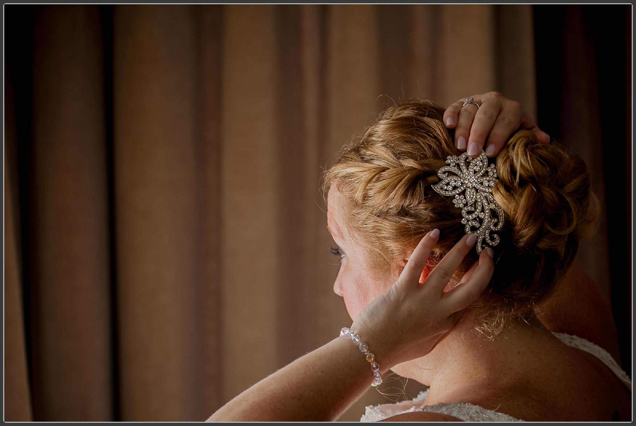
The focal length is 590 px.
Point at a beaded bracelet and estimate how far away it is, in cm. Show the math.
Position in the image: (366, 354)
Opposite edges: (345, 327), (381, 382)
Size in the image = √((381 - 345)² + (382 - 327)²) = 66 px
Physical size ≈ 6.1 cm
Distance = focal length × physical size / size in the image = 590 × 6.1 / 66 = 54.5 cm
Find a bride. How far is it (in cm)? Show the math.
Position in the image: (456, 279)
Opposite edges: (399, 420), (523, 114)
Size in the image = √((523 - 399)² + (420 - 114)²) = 330 px
Physical size ≈ 33.6 cm
Distance = focal length × physical size / size in the image = 590 × 33.6 / 330 = 60.1 cm
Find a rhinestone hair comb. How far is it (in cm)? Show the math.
Position in the image: (473, 195)
Opposite edges: (456, 156), (493, 246)
Size in the image = √((493 - 456)² + (246 - 156)²) = 97 px
Physical size ≈ 9.7 cm
Distance = focal length × physical size / size in the image = 590 × 9.7 / 97 = 59.0 cm
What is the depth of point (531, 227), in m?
0.577
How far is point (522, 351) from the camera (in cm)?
62.1
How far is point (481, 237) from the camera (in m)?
0.586
